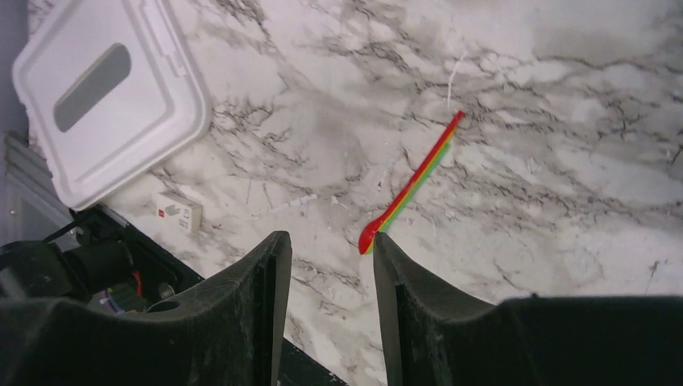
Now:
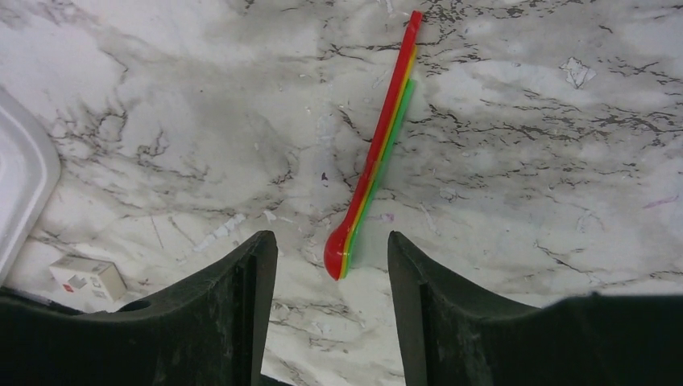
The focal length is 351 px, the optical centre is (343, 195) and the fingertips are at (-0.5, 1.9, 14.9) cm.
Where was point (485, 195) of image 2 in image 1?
[470, 222]
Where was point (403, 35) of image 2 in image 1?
[451, 120]
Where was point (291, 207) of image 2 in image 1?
[350, 198]
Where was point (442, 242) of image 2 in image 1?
[437, 246]
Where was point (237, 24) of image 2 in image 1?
[364, 87]
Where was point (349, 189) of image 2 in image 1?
[392, 196]
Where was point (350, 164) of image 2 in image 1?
[398, 181]
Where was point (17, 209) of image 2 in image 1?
[160, 150]
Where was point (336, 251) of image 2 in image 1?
[369, 235]
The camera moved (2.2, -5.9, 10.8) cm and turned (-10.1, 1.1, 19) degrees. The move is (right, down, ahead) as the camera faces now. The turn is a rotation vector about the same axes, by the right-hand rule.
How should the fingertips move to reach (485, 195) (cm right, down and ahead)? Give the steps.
Match in image 1: (470, 222)
Lens distortion: small
Without the rotation = (470, 222) rotated by (10.1, -1.1, -19) degrees = (456, 119)
Parallax in y = 119 - 195 = -76 px
Pixels from centre = 119 - 195 = -76 px
Depth = (focal length * move down - pixels from centre * move ahead) / parallax = (351 * (-5.9) - (-76) * 10.8) / (-76) = (-2070.9 - (-820.8)) / (-76) = -1250.1 / (-76) = 16.4 cm
Right of the camera = (x - centre x) * depth / focal length = (485 - 343) * 16.4 / 351 = 6.6 cm
Down from the camera = (y - centre y) * depth / focal length = (195 - 195) * 16.4 / 351 = 0.0 cm
Offset = (right, down, depth) - fingertips = (6.6, 0.0, 16.4) - (-0.5, 1.9, 14.9) = (7.1, -1.9, 1.5) cm
Would closing now pinch that exact spot? no
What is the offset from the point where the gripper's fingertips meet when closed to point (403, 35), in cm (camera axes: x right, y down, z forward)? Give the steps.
Match in image 1: (451, 120)
Lens distortion: small
Without the rotation = (451, 120) rotated by (10.1, -1.1, -19) degrees = (408, 21)
Parallax in y = 21 - 35 = -14 px
Pixels from centre = 21 - 195 = -174 px
Depth = (focal length * move down - pixels from centre * move ahead) / parallax = (351 * (-5.9) - (-174) * 10.8) / (-14) = (-2070.9 - (-1879.2)) / (-14) = -191.7 / (-14) = 13.7 cm
Right of the camera = (x - centre x) * depth / focal length = (403 - 343) * 13.7 / 351 = 2.3 cm
Down from the camera = (y - centre y) * depth / focal length = (35 - 195) * 13.7 / 351 = -6.2 cm
Offset = (right, down, depth) - fingertips = (2.3, -6.2, 13.7) - (-0.5, 1.9, 14.9) = (2.8, -8.1, -1.2) cm
Would closing now pinch that exact spot? no
